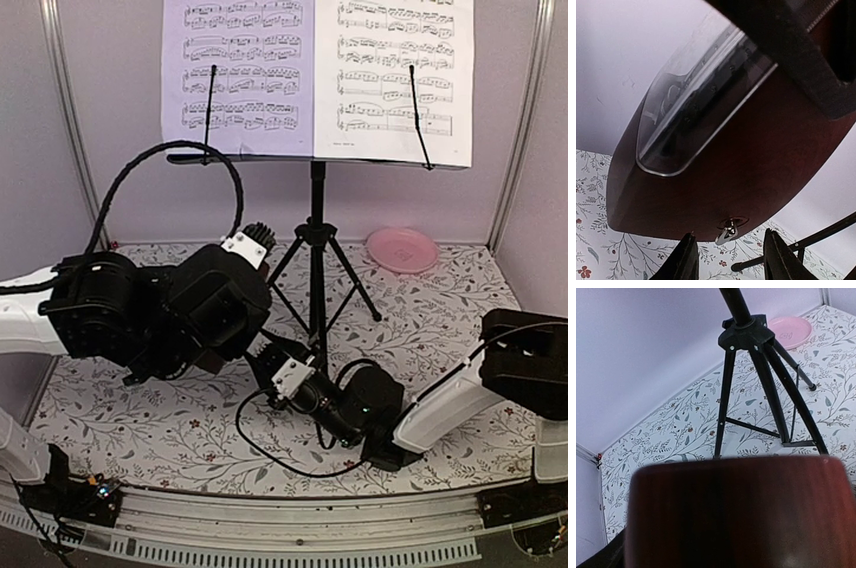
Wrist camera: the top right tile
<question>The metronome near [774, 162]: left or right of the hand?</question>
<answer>right</answer>
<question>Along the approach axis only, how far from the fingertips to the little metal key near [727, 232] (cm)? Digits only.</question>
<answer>1</answer>
